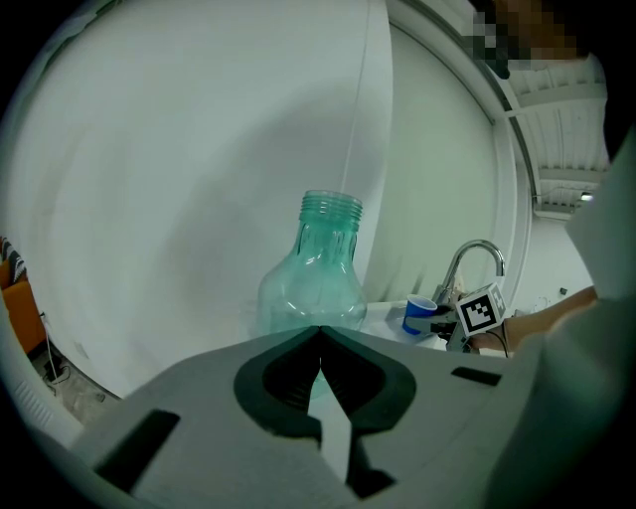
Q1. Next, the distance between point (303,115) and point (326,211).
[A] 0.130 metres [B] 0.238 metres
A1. [B]

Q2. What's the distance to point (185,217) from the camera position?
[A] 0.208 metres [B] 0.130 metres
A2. [A]

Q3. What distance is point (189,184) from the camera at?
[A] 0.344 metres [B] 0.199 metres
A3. [B]

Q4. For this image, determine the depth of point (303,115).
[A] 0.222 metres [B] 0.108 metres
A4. [A]

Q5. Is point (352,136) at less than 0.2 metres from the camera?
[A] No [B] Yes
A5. [A]

